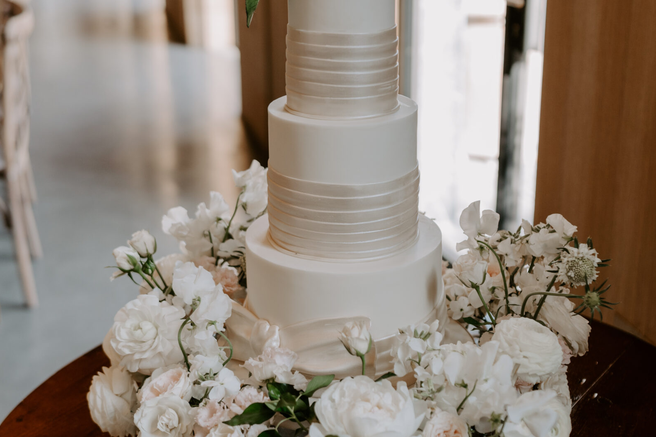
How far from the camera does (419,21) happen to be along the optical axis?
11.0ft

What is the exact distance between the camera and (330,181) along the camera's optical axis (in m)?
1.17

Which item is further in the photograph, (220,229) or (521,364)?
(220,229)

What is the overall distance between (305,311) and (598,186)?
1.08m

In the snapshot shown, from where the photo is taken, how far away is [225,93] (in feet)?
19.6

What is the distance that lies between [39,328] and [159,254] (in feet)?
1.92

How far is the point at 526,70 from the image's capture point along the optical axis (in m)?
2.77

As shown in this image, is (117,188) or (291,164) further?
(117,188)

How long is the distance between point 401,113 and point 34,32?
736 centimetres

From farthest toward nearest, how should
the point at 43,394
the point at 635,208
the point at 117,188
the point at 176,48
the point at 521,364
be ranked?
the point at 176,48 → the point at 117,188 → the point at 635,208 → the point at 43,394 → the point at 521,364

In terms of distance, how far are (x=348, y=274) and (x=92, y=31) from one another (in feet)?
23.8

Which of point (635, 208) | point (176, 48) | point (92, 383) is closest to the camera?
point (92, 383)

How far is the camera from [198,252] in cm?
148

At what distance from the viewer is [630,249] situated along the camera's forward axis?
1.92 metres

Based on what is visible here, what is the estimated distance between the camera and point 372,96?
117 centimetres

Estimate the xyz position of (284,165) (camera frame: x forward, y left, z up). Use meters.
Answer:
(1.21, 0.06, 0.07)

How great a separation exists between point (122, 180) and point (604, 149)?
3028 mm

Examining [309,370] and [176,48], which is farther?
[176,48]

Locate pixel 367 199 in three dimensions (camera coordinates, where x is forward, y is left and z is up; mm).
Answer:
(1175, -54, 26)

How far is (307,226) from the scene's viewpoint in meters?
1.21

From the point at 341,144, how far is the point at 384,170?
0.07 meters

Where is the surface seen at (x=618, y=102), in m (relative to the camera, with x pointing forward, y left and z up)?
(1.91, -0.65, 0.26)

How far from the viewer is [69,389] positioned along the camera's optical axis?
1512mm
